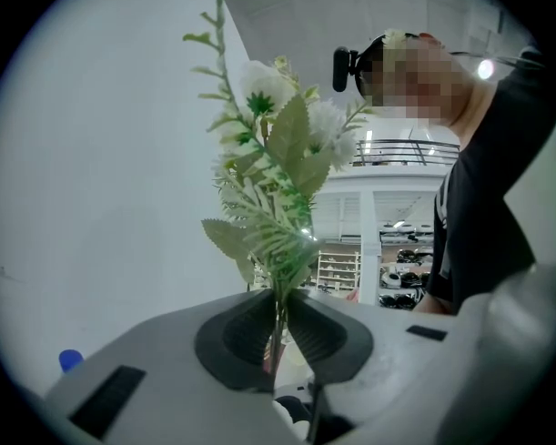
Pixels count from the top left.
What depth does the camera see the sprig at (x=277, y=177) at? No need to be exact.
I'd say 10 centimetres.
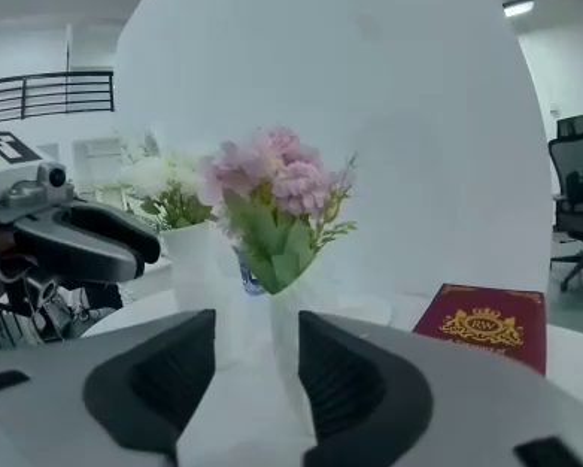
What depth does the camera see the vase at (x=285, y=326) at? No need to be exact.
I'd say 20 centimetres.
